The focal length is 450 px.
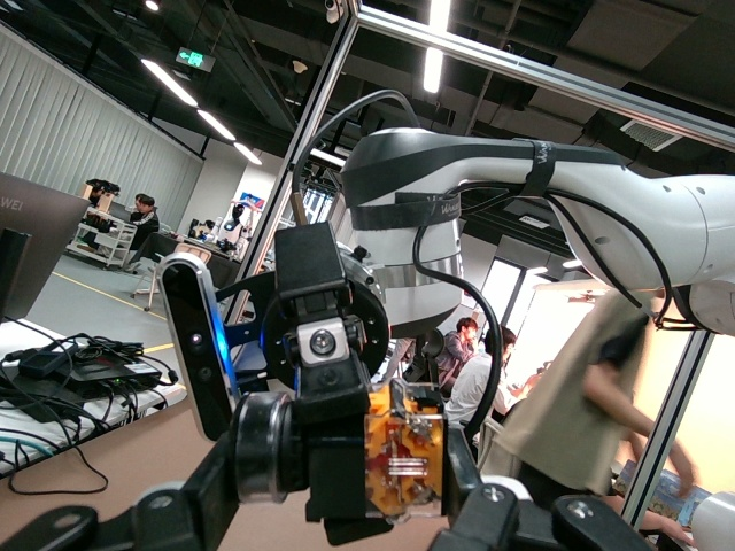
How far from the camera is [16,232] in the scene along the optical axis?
0.79 metres

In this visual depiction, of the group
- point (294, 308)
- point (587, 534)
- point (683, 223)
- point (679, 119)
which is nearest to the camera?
point (587, 534)

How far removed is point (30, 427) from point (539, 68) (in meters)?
1.36

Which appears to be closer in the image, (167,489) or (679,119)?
(167,489)

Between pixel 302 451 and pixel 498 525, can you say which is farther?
pixel 302 451

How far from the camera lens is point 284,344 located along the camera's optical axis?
19.4 cm

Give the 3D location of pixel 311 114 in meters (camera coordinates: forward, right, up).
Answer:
(1.225, -0.164, 0.459)

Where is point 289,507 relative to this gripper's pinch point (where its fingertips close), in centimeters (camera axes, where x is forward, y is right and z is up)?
(70.8, -15.0, -38.6)

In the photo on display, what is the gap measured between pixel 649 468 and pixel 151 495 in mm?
1287

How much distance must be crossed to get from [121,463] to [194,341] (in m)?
0.77

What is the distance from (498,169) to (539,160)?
3.6cm

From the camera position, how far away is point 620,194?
40.5 centimetres

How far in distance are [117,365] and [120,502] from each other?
0.44 m

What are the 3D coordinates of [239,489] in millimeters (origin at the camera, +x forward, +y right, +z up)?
(131, -39, -62)

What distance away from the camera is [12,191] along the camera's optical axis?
0.79 metres

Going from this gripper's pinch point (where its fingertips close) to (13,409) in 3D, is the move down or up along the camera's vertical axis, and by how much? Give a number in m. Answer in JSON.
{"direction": "down", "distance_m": 0.175}

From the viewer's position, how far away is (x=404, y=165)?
0.37 m

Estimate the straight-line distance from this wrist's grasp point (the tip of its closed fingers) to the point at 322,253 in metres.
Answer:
0.08

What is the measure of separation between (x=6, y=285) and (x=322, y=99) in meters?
0.85

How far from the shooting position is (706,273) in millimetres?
436

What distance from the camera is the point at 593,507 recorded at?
4.00 inches

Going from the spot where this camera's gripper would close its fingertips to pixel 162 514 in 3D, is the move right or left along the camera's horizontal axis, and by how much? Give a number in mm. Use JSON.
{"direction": "left", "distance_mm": 40}

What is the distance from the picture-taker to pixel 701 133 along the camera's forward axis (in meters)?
1.11

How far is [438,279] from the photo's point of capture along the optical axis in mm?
379

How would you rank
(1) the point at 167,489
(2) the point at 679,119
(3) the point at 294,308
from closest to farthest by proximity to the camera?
1. (1) the point at 167,489
2. (3) the point at 294,308
3. (2) the point at 679,119

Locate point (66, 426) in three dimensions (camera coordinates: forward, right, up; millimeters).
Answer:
(831, -575, -275)

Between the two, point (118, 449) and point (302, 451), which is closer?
point (302, 451)
